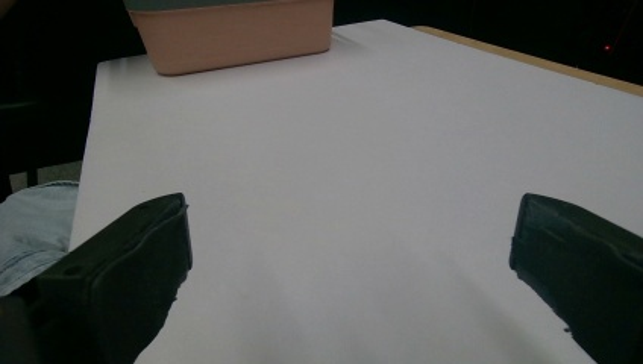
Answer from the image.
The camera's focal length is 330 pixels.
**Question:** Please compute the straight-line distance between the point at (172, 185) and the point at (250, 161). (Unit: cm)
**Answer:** about 5.9 cm

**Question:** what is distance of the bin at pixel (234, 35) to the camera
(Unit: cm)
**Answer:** about 41.1 cm

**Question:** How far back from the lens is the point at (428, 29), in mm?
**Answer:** about 649 mm

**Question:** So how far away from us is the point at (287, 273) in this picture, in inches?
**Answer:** about 6.7 in

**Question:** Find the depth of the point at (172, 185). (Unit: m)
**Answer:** about 0.234 m

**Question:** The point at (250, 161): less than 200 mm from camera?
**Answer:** no

